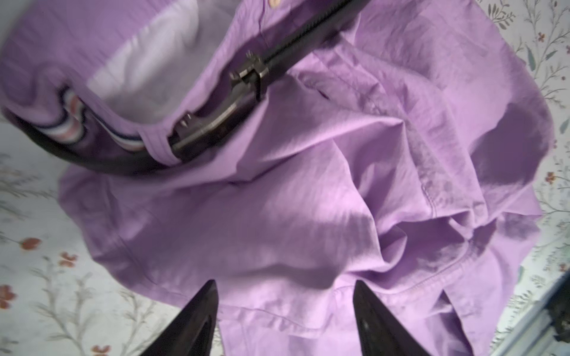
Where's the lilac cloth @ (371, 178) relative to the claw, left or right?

right

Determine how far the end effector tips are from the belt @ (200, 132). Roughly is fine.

0.10 m

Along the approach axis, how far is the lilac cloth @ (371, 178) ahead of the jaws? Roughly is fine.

0.07 m

